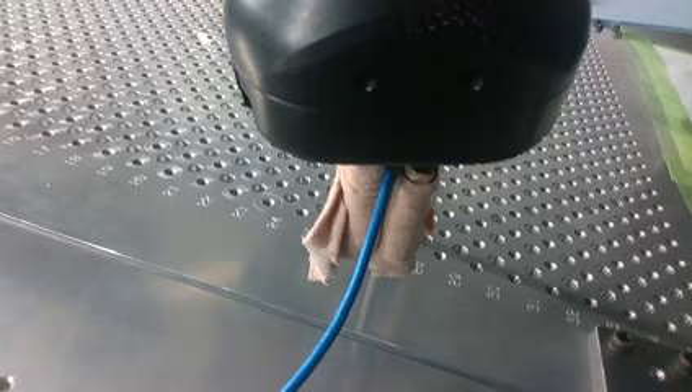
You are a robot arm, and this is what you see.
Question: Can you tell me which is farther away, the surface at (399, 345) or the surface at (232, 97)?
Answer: The surface at (232, 97).

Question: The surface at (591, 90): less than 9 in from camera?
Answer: No.

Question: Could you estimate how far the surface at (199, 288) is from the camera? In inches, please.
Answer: Roughly 8.8 in.

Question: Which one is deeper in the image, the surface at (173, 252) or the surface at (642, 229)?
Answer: The surface at (642, 229).

